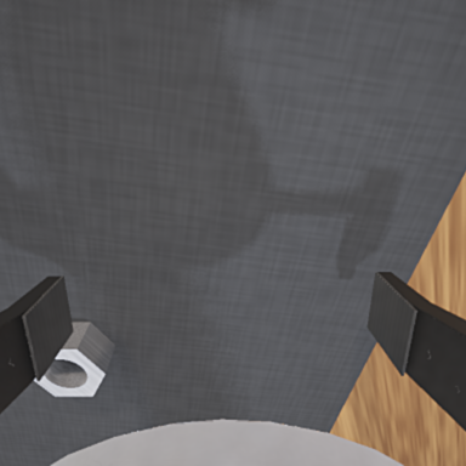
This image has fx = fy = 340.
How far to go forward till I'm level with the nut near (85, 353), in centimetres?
about 1.8 centimetres

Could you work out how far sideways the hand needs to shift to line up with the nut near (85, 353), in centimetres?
left by 6.0 centimetres

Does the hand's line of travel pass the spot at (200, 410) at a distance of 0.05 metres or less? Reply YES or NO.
NO

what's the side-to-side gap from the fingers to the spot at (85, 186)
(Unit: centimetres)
left by 5.1 centimetres

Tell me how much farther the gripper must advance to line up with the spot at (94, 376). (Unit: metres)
about 0.019 metres

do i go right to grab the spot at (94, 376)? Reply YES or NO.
NO

